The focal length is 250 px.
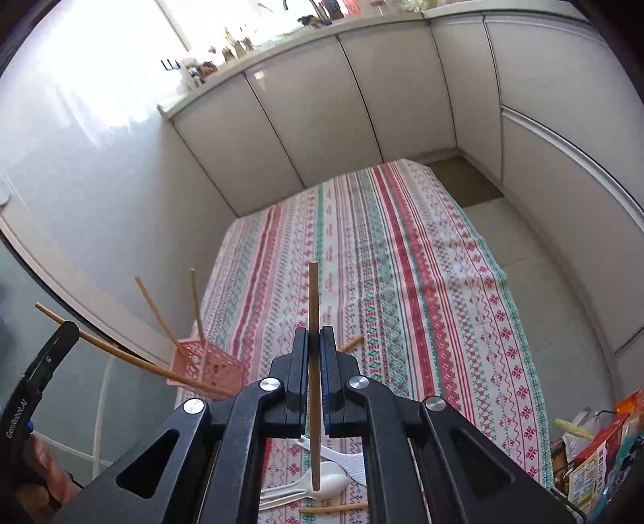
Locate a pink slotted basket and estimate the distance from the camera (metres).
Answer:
[209, 365], 0.311 metres

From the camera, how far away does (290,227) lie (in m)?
0.60

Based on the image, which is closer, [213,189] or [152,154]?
[152,154]

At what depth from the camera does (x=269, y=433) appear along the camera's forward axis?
0.214 feet

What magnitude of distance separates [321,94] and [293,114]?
0.15 metres

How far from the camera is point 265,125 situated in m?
0.92

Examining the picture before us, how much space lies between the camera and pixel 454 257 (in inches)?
14.54

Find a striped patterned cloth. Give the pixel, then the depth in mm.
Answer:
(423, 258), 394 mm

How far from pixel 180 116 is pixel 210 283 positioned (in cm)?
83.9

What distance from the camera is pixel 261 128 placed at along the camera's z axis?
92.6 centimetres

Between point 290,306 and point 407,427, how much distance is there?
15.41 inches

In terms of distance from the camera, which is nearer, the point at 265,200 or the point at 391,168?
the point at 391,168

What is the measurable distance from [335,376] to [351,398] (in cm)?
1.2

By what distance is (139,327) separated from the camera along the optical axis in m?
0.45

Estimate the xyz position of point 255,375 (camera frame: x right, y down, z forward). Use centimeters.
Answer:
(-9.7, 17.0, 37.4)

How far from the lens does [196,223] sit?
942 millimetres

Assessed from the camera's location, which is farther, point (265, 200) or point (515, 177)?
point (265, 200)

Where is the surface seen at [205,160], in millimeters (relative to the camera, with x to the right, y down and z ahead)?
(-521, -535, 1018)

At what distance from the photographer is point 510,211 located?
72.2cm
